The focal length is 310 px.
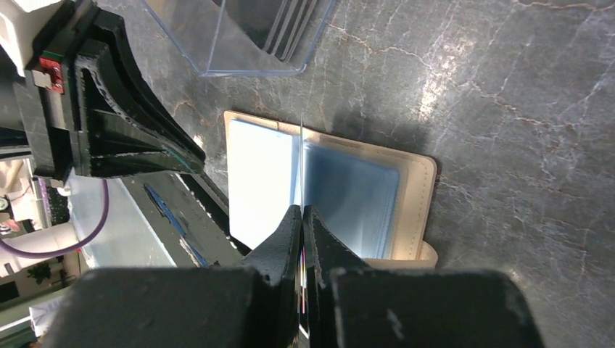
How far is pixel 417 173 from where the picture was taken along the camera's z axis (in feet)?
0.48

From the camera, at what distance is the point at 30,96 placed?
0.15 meters

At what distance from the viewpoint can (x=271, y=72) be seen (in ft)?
0.66

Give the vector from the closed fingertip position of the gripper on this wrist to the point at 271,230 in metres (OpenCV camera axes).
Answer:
(-0.023, 0.022, 0.072)

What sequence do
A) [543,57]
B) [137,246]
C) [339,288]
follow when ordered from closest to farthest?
[339,288] → [543,57] → [137,246]

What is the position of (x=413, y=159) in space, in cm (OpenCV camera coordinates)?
(5.0, -0.7, 14.5)

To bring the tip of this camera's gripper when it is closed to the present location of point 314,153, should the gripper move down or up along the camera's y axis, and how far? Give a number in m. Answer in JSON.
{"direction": "up", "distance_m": 0.030}

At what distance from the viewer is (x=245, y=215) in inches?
9.42

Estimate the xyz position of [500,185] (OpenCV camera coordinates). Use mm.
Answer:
(77, 4, 123)

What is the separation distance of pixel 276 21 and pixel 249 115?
6.3 cm

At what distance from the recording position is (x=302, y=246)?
0.10m

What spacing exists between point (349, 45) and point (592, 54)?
0.309ft

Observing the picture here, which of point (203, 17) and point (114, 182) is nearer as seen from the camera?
point (203, 17)

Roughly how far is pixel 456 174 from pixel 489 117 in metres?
0.03

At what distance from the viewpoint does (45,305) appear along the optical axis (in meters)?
0.57

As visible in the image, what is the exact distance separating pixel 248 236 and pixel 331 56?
0.15 metres

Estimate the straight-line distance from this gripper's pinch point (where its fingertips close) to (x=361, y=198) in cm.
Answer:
3.8

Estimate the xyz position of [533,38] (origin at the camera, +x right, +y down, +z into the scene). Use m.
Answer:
(0.079, -0.047, 0.107)

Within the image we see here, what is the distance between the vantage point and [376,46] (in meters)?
0.15

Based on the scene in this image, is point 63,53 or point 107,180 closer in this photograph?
point 63,53

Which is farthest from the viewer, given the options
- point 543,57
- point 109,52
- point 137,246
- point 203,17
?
point 137,246

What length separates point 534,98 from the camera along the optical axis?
0.11 meters

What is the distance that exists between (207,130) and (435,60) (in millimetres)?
195

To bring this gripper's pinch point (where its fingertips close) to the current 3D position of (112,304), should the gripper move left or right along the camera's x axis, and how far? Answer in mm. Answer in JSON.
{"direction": "left", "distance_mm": 19}

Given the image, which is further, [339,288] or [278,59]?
[278,59]

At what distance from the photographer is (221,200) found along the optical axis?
28.3cm

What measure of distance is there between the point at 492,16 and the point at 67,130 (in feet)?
0.71
